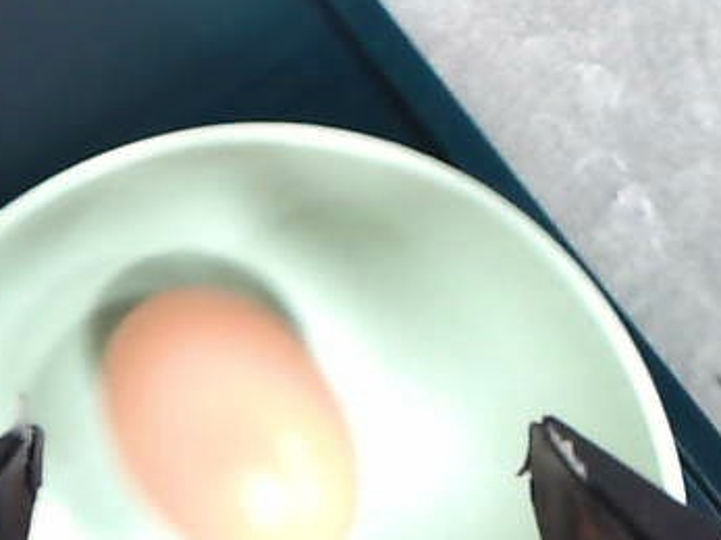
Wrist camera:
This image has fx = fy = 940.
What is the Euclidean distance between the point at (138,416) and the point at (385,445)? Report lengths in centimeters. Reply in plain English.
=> Best guess: 5.5cm.
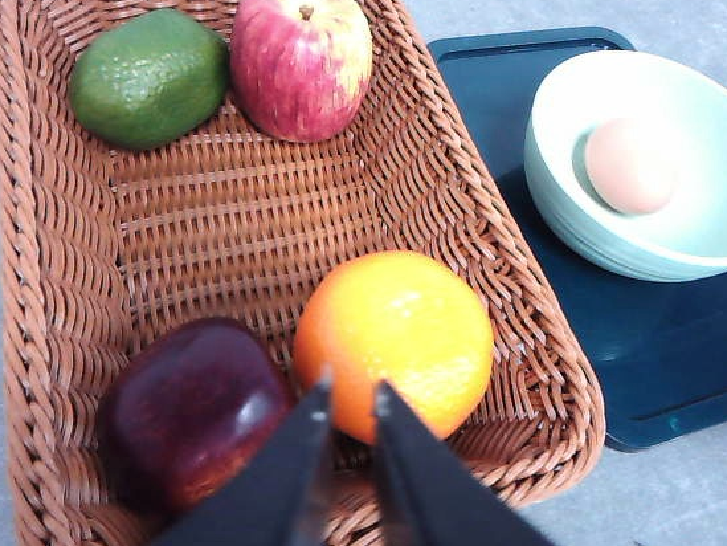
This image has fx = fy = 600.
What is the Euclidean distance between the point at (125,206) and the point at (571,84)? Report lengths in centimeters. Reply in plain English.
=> Best guess: 24.4cm.
